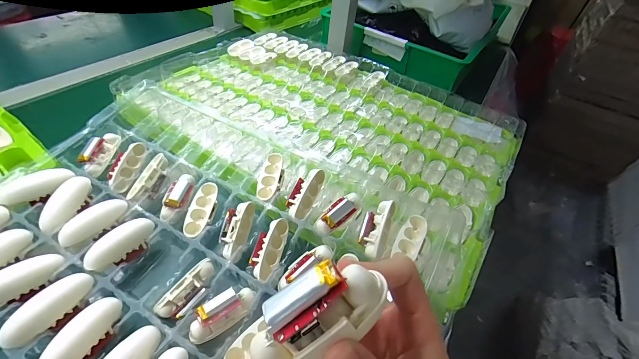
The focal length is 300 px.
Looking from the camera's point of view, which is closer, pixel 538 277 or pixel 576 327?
pixel 576 327

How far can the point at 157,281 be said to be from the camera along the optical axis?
12.36 inches

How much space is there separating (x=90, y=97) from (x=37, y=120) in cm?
9.8

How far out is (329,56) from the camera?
640 mm

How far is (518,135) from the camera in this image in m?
0.52

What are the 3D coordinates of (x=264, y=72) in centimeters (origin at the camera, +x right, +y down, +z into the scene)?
(-11.2, -22.0, 61.1)

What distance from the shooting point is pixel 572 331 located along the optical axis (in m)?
0.84

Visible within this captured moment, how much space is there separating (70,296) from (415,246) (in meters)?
0.32

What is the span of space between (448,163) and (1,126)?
0.65 m

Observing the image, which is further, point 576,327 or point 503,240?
point 503,240

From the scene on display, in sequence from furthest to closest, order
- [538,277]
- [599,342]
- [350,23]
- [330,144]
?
[538,277] > [599,342] > [350,23] > [330,144]

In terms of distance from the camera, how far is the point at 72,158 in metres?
0.37

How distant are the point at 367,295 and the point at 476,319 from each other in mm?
1185

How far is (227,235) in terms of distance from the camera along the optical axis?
31.1 cm

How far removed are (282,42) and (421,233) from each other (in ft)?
1.83

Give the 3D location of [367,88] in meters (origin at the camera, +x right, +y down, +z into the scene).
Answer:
(0.092, -0.176, 0.576)

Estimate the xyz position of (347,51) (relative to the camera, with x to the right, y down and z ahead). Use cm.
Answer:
(6.2, -28.3, 66.0)

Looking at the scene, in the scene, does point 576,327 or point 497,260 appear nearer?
point 576,327

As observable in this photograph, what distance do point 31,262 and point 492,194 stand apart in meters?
0.54

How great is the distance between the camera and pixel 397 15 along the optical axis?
0.73 meters

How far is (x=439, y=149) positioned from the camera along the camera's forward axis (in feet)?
1.65

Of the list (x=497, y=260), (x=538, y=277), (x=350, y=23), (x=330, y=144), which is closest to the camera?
(x=330, y=144)

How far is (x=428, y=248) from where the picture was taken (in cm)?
34.4
